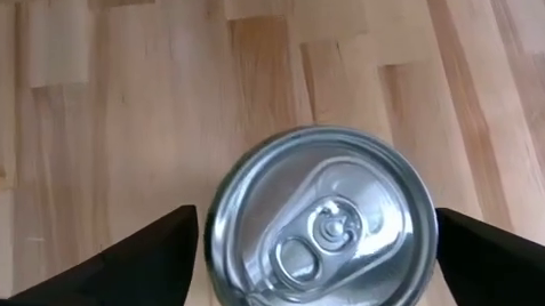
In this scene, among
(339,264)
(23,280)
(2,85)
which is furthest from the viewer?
(2,85)

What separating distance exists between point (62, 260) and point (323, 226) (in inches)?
7.19

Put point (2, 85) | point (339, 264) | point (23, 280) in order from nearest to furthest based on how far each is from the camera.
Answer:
point (339, 264) → point (23, 280) → point (2, 85)

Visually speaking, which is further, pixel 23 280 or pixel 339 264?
pixel 23 280

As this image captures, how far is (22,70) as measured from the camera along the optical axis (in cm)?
23.5

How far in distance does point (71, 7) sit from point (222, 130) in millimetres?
130

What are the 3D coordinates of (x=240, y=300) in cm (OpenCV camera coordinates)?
(-0.7, 3.3, 8.2)

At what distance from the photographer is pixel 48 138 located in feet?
0.738

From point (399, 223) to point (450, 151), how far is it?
0.156 m

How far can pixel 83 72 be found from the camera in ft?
0.771

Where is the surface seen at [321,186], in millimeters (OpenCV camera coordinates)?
(12, 8, 89)

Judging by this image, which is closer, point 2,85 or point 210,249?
point 210,249

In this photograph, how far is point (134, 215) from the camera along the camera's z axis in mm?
214

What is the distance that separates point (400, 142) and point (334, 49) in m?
0.073

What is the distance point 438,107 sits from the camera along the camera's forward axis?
0.747 ft

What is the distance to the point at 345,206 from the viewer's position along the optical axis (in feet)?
0.288

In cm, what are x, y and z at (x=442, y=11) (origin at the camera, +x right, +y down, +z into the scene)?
(11.5, -9.5, 24.3)

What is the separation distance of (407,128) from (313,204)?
0.520 ft

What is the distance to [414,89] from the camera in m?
0.231

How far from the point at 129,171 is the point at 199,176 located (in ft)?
0.134

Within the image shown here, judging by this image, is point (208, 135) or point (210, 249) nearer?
point (210, 249)

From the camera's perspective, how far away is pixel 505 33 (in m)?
0.239

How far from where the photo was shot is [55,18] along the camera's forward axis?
9.58 inches
